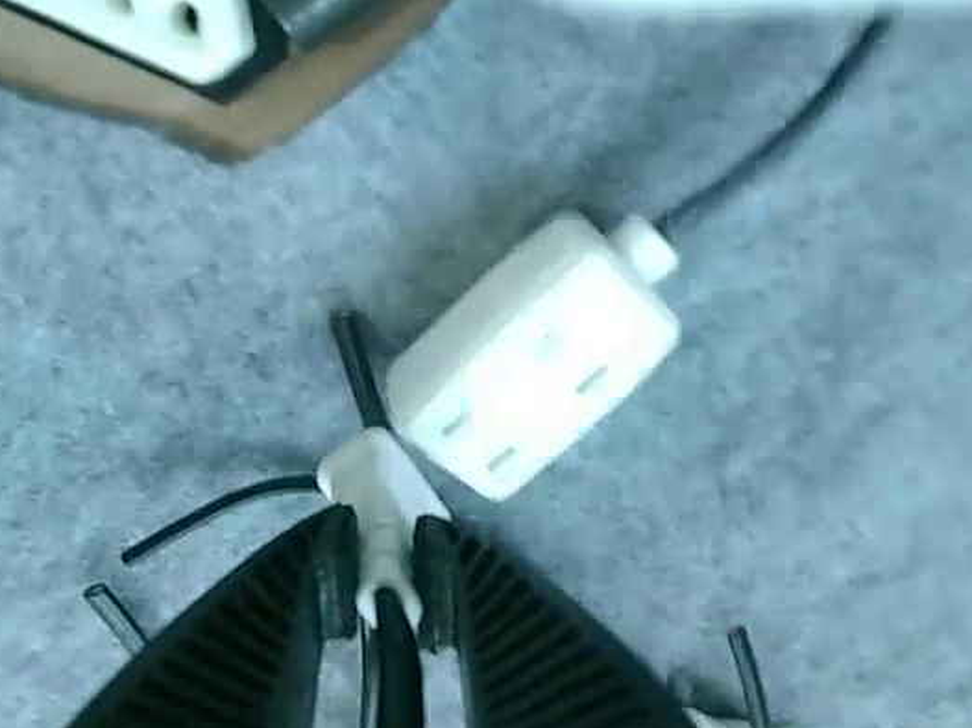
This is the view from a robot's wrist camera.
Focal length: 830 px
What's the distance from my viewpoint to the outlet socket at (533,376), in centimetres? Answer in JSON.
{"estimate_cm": 15.2}

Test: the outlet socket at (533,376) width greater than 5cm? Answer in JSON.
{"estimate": false}

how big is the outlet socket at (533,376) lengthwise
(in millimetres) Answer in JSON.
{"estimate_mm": 59}

